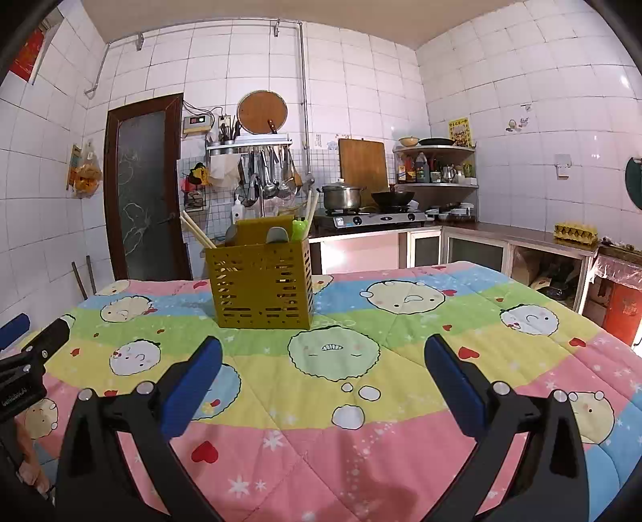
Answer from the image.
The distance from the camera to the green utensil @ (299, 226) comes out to 33 centimetres.
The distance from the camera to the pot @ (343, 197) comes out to 147 centimetres.
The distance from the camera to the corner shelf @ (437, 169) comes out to 188 centimetres.
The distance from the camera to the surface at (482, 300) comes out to 35 centimetres.
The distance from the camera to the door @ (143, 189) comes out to 136 centimetres.
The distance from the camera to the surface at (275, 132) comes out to 159 centimetres.
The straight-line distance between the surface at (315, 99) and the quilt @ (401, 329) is 193 centimetres.
